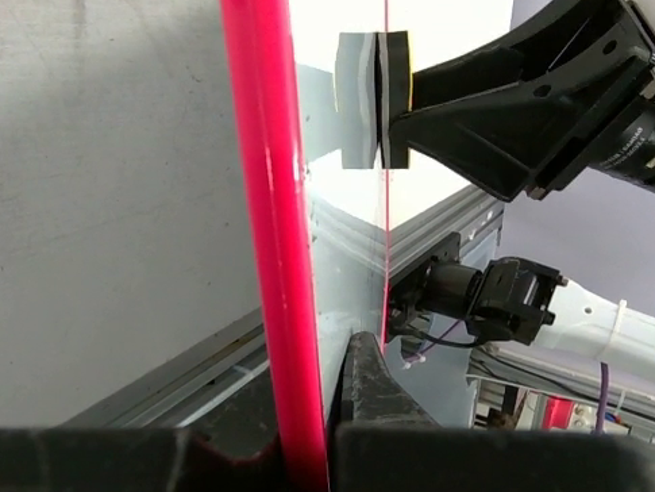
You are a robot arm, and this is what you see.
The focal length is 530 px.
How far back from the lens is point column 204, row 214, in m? About 0.314 m from the camera.
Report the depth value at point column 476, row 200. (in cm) Looks like 72.7 cm.
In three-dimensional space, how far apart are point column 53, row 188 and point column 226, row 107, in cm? 11.1 cm or so.
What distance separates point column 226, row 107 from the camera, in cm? Somewhere near 31.1 cm.
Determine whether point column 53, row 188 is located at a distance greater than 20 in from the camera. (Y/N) N
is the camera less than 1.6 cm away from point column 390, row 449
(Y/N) N
